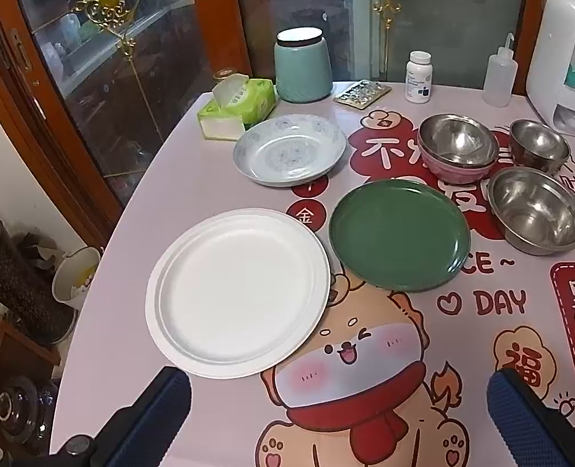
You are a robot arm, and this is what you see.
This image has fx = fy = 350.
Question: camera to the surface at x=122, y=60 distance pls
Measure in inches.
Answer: 31.2 in.

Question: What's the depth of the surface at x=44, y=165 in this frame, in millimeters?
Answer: 1017 mm.

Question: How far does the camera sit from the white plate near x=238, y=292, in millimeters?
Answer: 419 mm.

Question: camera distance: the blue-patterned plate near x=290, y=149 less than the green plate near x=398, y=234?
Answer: No.

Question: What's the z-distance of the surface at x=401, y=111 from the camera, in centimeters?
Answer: 62.5 cm.

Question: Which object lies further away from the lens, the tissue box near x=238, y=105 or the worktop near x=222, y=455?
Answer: The tissue box.

